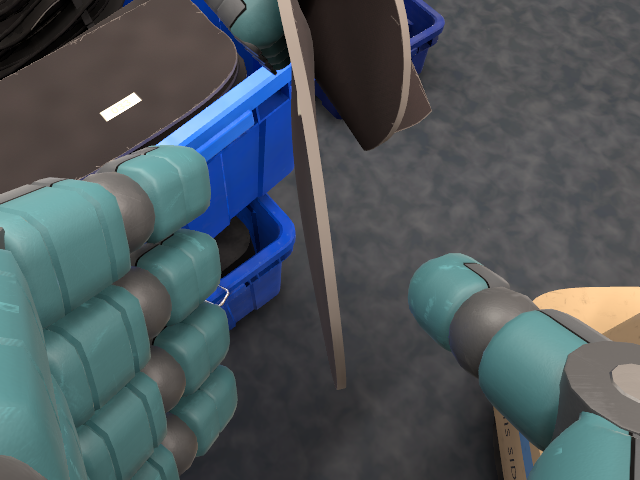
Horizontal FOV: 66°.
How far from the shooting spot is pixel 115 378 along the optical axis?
0.402 feet

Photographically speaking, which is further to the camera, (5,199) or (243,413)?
(243,413)

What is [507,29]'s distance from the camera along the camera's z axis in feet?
4.40

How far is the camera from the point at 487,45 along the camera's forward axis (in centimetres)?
131.5

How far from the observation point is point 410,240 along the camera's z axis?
41.81 inches

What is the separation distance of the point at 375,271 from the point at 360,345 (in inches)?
6.32

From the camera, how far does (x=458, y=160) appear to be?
1.15 meters

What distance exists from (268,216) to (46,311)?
645mm

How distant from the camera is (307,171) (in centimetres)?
20.4

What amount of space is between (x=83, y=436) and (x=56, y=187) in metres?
0.06

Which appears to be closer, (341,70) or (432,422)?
(341,70)

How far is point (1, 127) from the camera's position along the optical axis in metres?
0.46

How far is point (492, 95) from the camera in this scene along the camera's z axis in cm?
123.8

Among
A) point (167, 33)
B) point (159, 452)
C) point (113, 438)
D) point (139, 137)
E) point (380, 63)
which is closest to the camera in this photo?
point (113, 438)

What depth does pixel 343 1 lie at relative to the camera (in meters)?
0.19

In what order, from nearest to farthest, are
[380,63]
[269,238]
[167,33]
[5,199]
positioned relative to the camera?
[5,199], [380,63], [167,33], [269,238]

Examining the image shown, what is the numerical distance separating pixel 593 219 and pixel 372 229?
0.48 metres

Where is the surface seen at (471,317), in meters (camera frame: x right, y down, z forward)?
(0.043, 0.022, 0.141)

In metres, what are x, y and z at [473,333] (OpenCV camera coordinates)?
(0.043, 0.026, 0.139)

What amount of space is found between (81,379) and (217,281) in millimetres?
59

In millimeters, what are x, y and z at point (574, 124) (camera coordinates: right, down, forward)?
(617, -280, 1195)

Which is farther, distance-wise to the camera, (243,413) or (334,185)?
(334,185)

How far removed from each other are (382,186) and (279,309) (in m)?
0.37
